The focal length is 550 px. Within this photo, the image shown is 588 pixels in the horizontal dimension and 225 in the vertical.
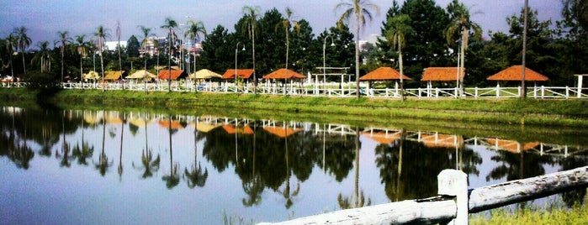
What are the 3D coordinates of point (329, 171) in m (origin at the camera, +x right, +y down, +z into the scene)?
(1.15, 1.93, 17.88)

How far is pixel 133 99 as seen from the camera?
202 feet

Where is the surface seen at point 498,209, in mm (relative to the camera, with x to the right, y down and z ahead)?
(3512, 1669, 9453)

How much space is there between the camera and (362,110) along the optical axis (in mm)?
40188

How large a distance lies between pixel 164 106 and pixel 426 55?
2714 cm

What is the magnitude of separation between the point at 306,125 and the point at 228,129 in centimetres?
503

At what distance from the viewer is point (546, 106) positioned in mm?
32625

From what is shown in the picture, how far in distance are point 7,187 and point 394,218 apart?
13.8m

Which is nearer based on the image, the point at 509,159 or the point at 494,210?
the point at 494,210

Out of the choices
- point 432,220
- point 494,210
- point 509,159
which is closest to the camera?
point 432,220

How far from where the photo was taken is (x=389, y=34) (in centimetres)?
4219

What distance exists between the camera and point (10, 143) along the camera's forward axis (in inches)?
1001

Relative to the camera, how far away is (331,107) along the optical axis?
42562 millimetres

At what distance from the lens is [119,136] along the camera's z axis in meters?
29.9

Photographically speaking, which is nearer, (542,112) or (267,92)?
(542,112)

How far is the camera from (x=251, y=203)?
13.2m

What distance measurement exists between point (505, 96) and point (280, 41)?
43260 mm

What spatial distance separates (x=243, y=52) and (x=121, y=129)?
4605 cm

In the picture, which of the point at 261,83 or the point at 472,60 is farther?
the point at 261,83

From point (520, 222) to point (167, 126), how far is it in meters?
29.7

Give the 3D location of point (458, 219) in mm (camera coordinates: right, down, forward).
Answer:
(1572, 1028, 5273)

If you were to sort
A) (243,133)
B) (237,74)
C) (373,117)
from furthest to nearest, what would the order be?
(237,74) → (373,117) → (243,133)

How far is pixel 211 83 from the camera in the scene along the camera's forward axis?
220ft
